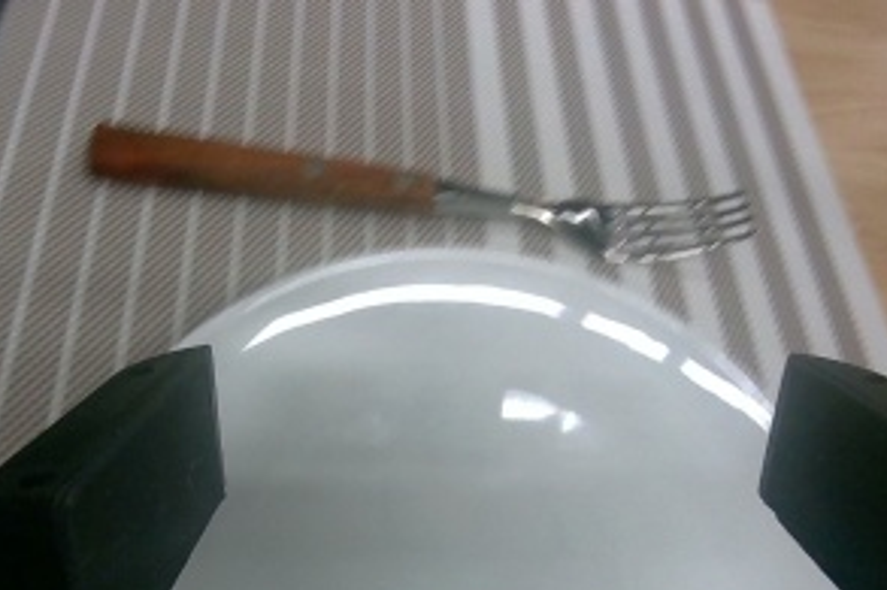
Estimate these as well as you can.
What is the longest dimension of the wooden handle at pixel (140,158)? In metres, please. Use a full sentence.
The true length of the wooden handle at pixel (140,158), not its pixel size, is 0.099 m.

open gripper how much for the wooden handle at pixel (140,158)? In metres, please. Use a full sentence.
The width across the wooden handle at pixel (140,158) works out to 0.014 m.

